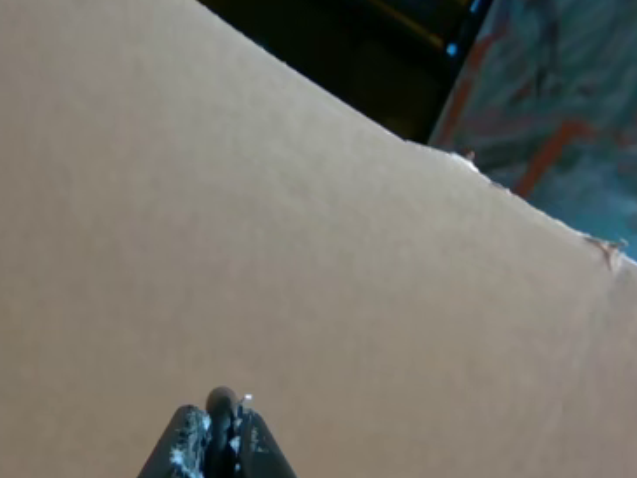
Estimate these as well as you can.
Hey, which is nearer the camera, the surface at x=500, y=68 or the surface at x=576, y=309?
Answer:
the surface at x=576, y=309
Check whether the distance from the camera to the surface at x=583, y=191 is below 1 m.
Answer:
nope
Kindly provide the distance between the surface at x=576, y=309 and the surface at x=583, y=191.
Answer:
1.36 m
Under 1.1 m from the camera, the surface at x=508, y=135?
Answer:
nope
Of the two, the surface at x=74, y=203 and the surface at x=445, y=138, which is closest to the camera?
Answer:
the surface at x=74, y=203
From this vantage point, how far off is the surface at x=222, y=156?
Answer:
0.33 m
